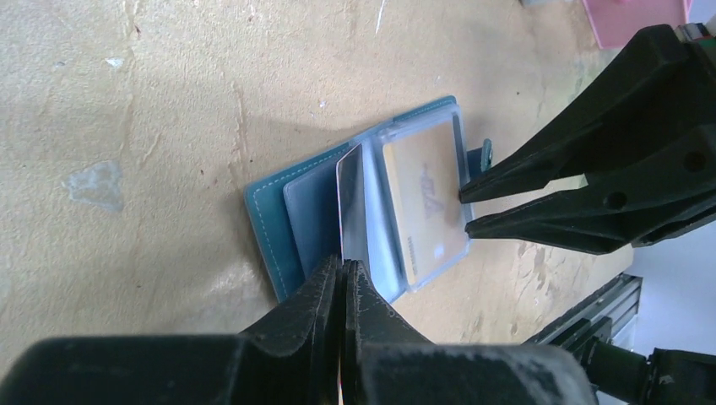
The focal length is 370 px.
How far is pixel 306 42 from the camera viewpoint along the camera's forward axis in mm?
167

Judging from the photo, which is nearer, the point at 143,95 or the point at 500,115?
the point at 143,95

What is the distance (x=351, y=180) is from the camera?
177mm

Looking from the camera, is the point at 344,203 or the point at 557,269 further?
the point at 557,269

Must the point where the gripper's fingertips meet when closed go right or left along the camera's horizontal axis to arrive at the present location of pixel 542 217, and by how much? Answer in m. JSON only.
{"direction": "right", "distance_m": 0.102}

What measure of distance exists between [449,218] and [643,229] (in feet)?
0.32

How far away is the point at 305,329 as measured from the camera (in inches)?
2.99

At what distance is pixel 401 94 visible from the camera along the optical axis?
0.21 m

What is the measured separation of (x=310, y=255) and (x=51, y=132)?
0.338 feet

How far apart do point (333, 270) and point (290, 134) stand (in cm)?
7.5

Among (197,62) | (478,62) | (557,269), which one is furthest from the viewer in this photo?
(557,269)

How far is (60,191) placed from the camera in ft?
0.38

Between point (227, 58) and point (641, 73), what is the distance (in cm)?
17.4

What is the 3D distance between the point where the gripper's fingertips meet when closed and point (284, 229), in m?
0.03

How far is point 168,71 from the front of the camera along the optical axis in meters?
0.13

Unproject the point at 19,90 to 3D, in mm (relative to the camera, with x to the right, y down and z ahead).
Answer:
(-102, -34, 107)

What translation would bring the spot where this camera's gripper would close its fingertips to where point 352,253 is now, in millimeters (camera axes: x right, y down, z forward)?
(2, -1, 28)

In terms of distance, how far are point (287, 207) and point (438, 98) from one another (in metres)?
0.13

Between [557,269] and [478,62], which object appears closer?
[478,62]

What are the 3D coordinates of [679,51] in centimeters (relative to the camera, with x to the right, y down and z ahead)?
(12.7, -6.2, 14.5)

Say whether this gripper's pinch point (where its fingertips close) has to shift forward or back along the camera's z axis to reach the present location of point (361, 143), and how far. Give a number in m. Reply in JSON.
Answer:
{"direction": "forward", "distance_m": 0.037}

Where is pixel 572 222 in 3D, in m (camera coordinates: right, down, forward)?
(0.113, 0.010, 0.195)

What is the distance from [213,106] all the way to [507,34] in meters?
0.24

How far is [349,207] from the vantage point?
0.571 feet

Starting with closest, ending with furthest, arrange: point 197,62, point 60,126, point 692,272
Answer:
point 60,126, point 197,62, point 692,272

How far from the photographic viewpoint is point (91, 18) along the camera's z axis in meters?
0.12

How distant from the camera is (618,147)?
0.624 ft
